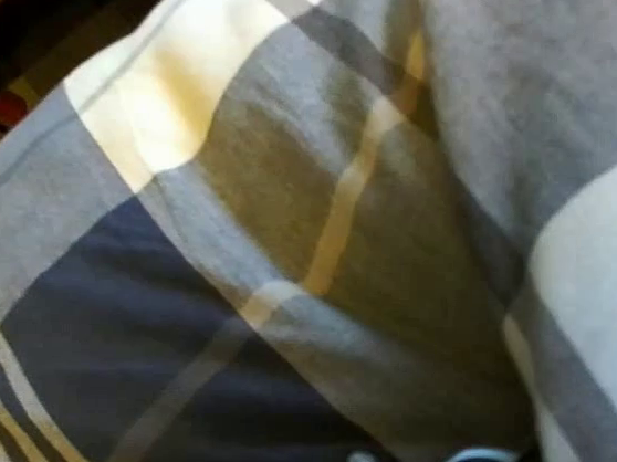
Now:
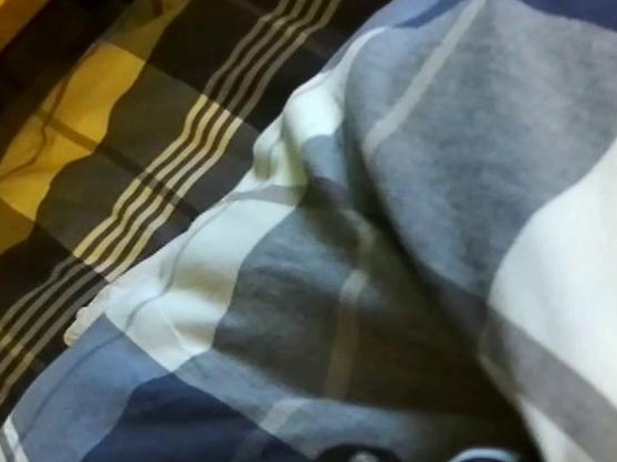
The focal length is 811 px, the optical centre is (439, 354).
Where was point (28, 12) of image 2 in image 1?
out of view
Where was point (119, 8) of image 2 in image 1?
[133, 8]
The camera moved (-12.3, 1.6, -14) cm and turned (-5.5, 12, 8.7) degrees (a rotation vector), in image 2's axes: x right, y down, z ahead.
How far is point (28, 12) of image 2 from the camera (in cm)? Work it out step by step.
In image 1: out of view, so can't triangulate
Depth: about 54.4 cm
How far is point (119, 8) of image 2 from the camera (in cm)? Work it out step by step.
In image 1: (133, 8)
Lens distortion: small
With the camera's turn undone = (133, 8) rotated by (5.5, -12, -8.7) degrees = (-169, -64)
Disparity in x = -169 - 119 = -288 px
Pixels from centre = -169 - 439 = -608 px
Depth = (focal length * move right - pixels from centre * move ahead) / disparity = (811 * (-12.3) - (-608) * (-14)) / (-288) = (-9975.3 - 8512) / (-288) = -18487.3 / (-288) = 64.2 cm
